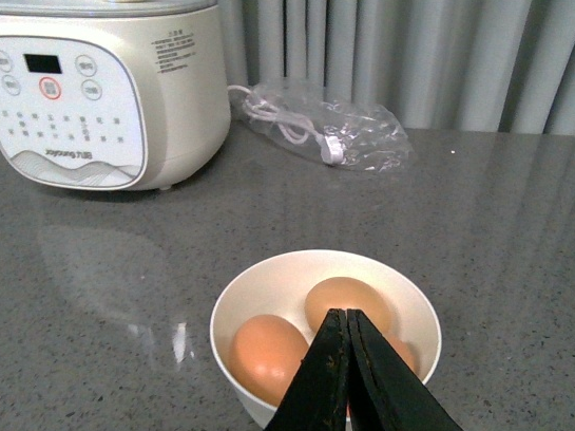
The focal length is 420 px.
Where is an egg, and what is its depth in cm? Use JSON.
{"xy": [341, 293], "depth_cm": 24.0}
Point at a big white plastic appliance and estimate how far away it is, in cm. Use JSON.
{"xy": [97, 69], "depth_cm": 32.4}
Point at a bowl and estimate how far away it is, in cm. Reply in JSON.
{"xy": [273, 287], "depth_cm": 25.7}
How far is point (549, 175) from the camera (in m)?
0.485
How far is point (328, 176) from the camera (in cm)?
47.1
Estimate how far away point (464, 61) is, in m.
0.585
